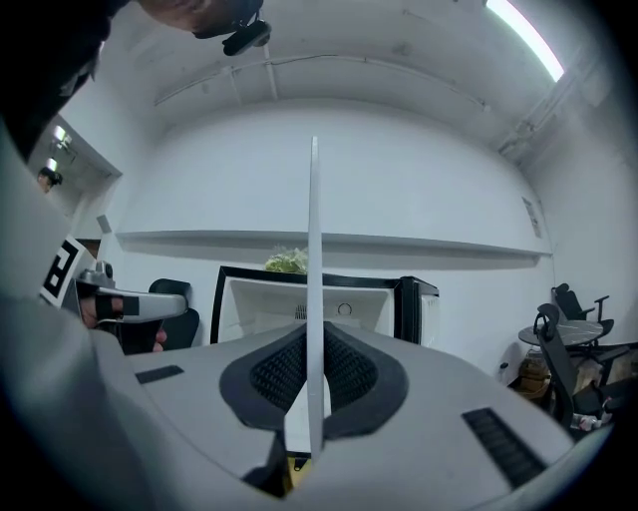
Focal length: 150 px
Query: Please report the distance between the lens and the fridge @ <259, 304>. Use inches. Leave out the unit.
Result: 18.3
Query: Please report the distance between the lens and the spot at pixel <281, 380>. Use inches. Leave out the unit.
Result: 2.7
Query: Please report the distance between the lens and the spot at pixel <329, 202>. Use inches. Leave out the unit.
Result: 32.2
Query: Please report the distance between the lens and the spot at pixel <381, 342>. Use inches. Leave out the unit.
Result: 2.9
